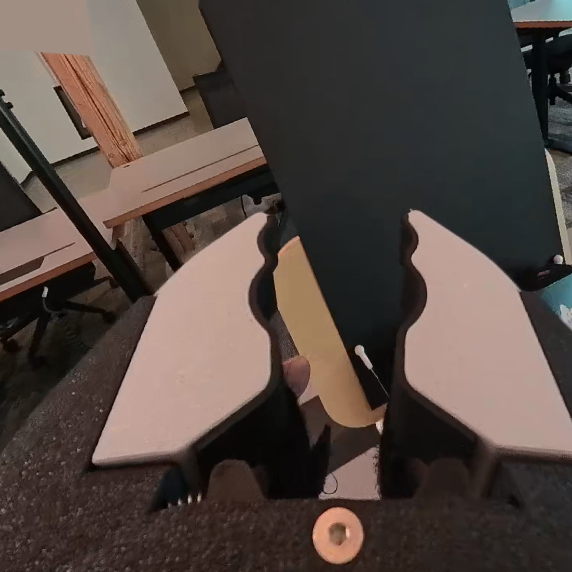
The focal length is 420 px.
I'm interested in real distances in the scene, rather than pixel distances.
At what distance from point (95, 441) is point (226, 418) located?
0.02 metres

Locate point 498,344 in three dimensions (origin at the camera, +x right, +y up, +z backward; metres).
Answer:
(0.041, -0.011, -0.076)

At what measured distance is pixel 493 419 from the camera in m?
0.07

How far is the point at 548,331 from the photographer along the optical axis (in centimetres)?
7.7

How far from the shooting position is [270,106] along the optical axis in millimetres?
363

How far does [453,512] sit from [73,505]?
0.165 ft

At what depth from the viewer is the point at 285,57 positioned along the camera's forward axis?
1.162ft

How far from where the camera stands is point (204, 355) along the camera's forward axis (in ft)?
0.27

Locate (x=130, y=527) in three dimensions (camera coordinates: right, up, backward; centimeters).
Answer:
(-1.9, -3.0, -5.9)

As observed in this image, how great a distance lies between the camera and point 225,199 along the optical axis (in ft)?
5.74

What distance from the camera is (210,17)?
1.117ft

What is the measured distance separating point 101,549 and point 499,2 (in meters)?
0.50

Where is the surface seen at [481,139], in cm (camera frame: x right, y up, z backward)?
(20.3, 15.3, -39.6)

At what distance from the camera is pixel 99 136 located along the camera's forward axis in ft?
8.02

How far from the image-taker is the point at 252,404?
0.07 meters
